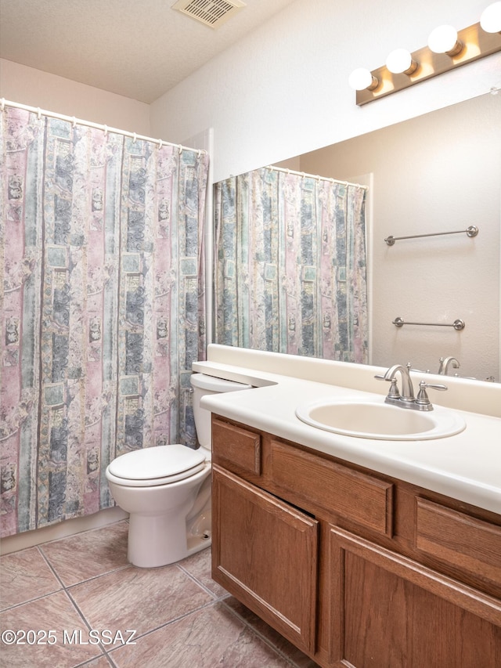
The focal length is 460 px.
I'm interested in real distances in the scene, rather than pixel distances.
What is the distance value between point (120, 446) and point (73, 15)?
2111mm

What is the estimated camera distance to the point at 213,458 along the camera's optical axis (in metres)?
1.69

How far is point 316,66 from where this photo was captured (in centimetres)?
198

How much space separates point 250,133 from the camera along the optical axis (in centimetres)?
235

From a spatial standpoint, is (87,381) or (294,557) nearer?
(294,557)

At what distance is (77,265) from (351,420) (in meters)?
1.45

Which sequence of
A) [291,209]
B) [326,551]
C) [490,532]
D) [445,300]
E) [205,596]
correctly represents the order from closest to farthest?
1. [490,532]
2. [326,551]
3. [445,300]
4. [205,596]
5. [291,209]

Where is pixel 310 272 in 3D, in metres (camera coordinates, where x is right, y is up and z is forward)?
(0.27, 0.27, 2.05)

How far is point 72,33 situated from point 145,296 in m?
1.38

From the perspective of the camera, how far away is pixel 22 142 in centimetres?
202

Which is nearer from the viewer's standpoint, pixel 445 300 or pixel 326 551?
pixel 326 551

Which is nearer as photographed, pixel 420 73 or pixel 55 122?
pixel 420 73

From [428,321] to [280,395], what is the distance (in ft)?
1.89

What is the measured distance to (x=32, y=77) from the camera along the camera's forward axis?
8.89ft

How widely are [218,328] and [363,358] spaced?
1.02 meters

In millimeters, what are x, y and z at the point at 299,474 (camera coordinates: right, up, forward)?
(140, -401, 1321)

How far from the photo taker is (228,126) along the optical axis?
248 cm

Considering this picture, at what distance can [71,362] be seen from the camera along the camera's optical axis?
2186mm

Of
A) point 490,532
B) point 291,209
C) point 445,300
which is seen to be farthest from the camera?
point 291,209

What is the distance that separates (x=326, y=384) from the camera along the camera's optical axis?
1918mm

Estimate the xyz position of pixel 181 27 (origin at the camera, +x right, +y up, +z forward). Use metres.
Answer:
(-0.34, 1.51, 2.28)

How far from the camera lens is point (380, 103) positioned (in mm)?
1729

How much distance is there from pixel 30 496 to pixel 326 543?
1496mm
